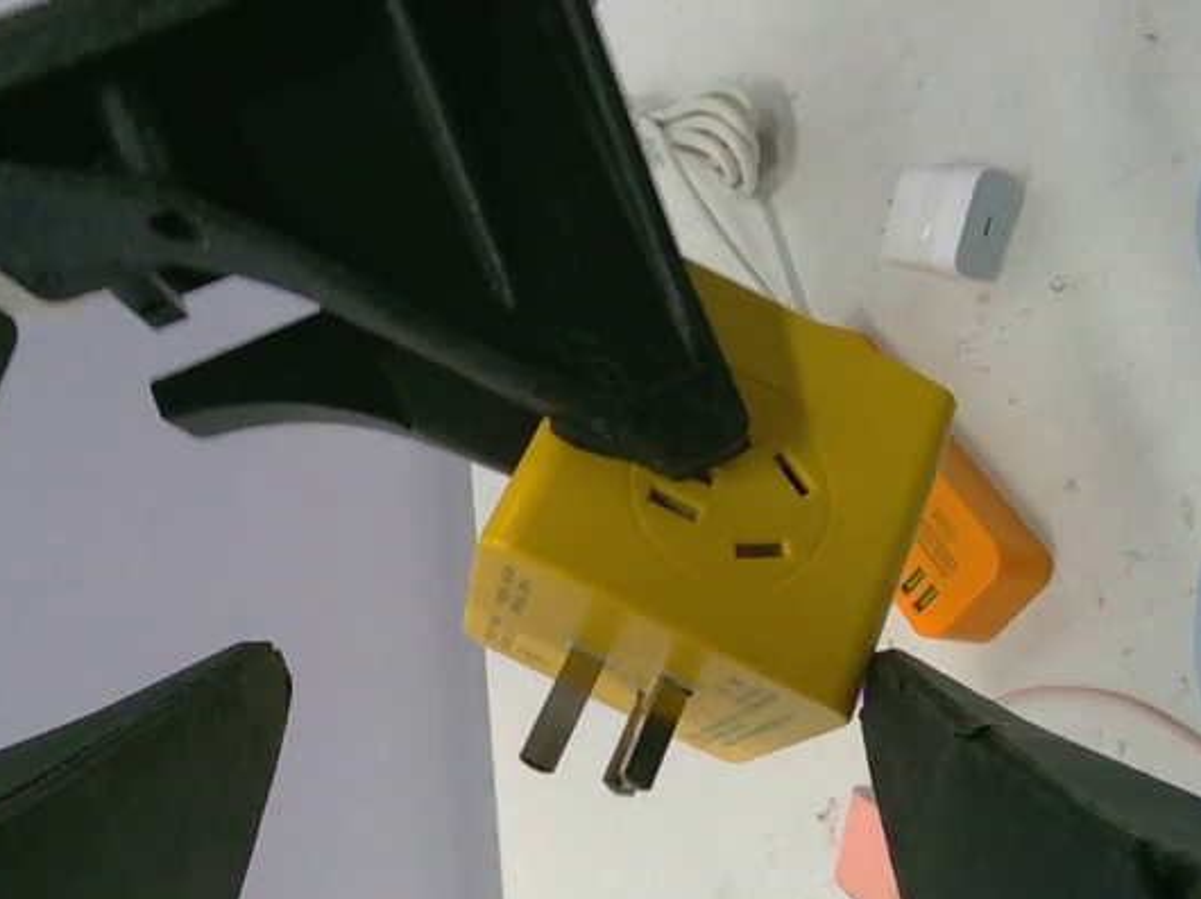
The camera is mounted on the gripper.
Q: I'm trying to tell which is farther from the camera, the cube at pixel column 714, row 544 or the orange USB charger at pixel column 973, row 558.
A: The orange USB charger.
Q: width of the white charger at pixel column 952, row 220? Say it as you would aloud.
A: Two inches.
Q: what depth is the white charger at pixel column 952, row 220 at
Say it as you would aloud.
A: Fifteen inches.
